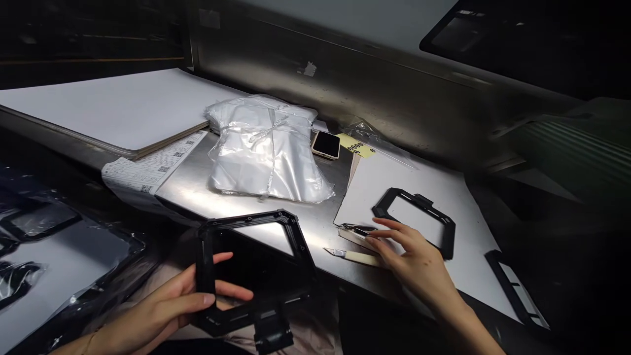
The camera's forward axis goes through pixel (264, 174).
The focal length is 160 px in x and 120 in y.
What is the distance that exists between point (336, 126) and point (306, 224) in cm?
49.9

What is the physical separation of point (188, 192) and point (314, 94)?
547mm

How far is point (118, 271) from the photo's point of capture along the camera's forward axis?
24.5 centimetres

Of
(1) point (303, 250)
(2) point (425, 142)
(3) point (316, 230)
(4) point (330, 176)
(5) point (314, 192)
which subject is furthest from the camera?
(2) point (425, 142)

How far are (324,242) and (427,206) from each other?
285 millimetres

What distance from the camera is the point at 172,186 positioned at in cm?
24.6

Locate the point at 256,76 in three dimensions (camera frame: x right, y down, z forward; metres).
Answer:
(-0.026, -0.445, 0.531)

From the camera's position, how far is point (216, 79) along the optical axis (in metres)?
0.590

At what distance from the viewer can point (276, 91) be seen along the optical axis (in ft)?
1.826

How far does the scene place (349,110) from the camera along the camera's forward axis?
20.02 inches

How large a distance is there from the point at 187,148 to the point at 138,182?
0.402ft

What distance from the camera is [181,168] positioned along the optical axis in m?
0.276

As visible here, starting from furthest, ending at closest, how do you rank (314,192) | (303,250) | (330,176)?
(330,176) > (314,192) > (303,250)

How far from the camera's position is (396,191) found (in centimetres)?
33.7

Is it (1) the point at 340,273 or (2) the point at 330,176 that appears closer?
(1) the point at 340,273

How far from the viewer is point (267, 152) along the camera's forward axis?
0.322 metres

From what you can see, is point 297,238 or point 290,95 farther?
point 290,95

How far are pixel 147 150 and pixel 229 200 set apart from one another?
0.581ft

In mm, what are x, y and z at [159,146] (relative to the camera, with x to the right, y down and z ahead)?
(-186, -66, 278)

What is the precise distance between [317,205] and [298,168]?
3.96 inches

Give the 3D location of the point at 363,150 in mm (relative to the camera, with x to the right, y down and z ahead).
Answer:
(302, -97, 472)

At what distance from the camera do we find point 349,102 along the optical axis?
49.4 cm
